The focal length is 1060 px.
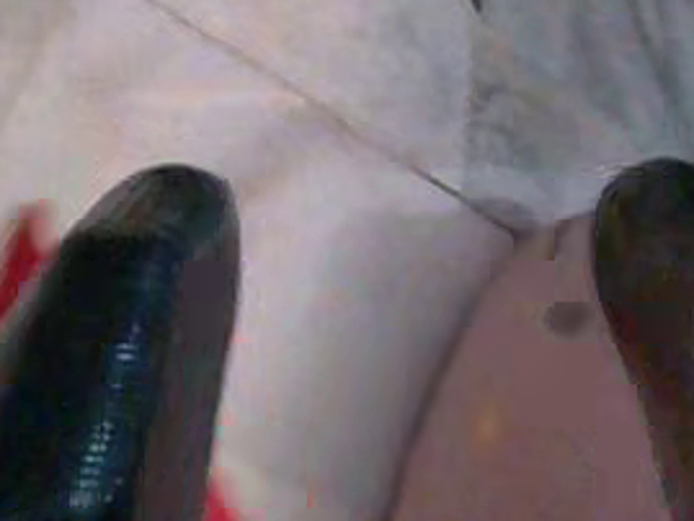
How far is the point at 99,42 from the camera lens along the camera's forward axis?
0.720 metres

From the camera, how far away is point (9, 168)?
2.274 ft

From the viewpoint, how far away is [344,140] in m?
0.832

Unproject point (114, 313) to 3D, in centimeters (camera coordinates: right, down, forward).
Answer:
(-1.5, 0.3, 6.9)

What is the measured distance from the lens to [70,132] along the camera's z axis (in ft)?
2.343

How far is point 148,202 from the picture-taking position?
0.085m

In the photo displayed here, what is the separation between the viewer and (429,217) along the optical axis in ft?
2.896

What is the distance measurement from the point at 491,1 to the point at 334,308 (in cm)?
30.1

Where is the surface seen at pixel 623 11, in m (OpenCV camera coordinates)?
(0.263, -0.237, 0.971)

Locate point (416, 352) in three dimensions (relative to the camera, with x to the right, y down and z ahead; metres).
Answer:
(0.058, 0.075, 0.891)

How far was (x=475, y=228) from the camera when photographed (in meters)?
0.909

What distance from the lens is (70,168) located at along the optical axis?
71.6 centimetres

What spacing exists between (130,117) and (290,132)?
130 mm

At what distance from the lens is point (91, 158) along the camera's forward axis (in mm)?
724
